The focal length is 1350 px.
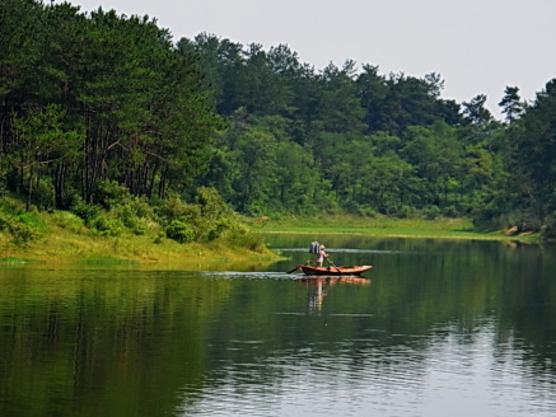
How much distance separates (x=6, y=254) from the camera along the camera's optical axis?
77.4 metres

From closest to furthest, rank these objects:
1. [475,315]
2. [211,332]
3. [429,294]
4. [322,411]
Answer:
[322,411]
[211,332]
[475,315]
[429,294]

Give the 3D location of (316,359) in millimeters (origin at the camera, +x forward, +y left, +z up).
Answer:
(41504, -1169, -4638)

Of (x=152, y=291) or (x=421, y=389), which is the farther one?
(x=152, y=291)

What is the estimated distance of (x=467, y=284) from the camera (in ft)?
264

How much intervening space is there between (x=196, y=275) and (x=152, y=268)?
476 centimetres

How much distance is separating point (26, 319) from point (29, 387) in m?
14.2

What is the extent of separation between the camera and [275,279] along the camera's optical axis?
75512 mm

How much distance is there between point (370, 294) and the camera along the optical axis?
67987 millimetres

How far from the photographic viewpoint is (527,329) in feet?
177

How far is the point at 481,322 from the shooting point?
185 feet

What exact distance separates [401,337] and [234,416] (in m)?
18.3

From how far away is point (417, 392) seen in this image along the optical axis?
120ft

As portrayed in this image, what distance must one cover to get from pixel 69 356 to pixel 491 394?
12.2 meters

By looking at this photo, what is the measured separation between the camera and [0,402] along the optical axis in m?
31.3

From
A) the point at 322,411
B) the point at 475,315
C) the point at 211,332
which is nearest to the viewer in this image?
the point at 322,411

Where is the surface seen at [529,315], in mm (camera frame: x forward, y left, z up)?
(60167, -11125, -4758)

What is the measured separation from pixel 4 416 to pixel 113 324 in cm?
1806

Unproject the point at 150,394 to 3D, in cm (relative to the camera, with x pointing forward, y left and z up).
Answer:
(3369, 319, -468)

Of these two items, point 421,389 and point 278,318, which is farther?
point 278,318

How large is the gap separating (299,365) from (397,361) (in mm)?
3950

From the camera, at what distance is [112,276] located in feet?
232

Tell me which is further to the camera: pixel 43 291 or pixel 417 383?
pixel 43 291
